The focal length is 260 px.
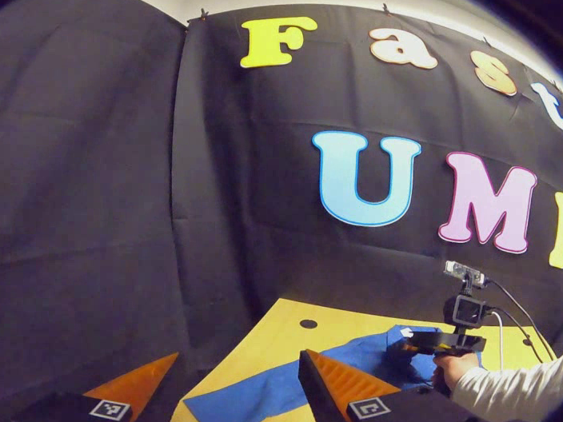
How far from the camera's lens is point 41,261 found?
0.402m

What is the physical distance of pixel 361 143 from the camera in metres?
0.740

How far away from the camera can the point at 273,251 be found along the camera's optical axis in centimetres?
87.7

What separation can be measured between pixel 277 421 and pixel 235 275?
2.215 ft

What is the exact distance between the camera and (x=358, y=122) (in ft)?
2.408

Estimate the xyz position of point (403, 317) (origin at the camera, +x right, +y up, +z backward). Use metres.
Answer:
(0.453, -0.403, -0.766)

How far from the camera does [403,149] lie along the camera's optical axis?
70.5cm

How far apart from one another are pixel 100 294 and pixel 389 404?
2.465 feet

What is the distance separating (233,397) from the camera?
332 mm

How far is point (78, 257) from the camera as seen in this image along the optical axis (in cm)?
50.3

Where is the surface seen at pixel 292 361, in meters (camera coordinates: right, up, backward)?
(0.037, -0.369, -0.470)

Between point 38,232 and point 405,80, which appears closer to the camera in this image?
point 38,232

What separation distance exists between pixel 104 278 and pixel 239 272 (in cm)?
49.6

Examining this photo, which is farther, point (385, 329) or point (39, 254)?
point (385, 329)

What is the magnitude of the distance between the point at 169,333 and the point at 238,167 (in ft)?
2.383

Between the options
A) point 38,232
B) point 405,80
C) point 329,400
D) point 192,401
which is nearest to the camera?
point 329,400

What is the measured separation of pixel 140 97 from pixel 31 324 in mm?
836

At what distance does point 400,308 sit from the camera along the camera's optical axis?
30.16 inches

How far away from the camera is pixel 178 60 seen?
81.7 centimetres

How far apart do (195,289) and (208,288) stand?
49 mm

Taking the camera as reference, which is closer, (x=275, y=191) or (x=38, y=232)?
(x=38, y=232)

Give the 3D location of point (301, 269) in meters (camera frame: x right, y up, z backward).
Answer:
(0.071, -0.227, -0.857)

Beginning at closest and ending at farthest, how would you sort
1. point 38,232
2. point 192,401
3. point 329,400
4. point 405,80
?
point 329,400 < point 192,401 < point 38,232 < point 405,80
